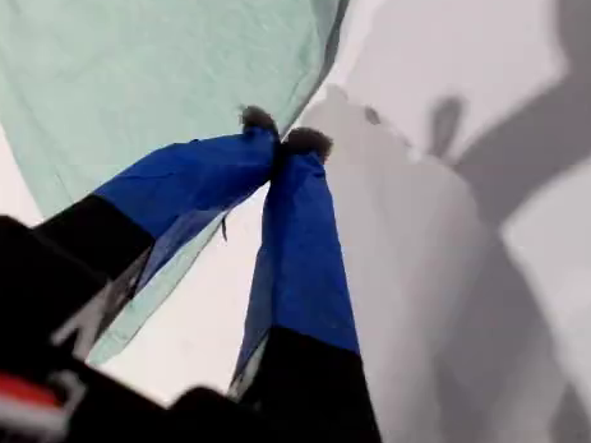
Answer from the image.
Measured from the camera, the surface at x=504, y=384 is 17.7 cm away.
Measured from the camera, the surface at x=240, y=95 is 23.5 cm away.
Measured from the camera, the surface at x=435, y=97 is 18.6 cm away.
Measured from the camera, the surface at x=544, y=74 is 16.7 cm away.
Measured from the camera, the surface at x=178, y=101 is 25.8 cm away.
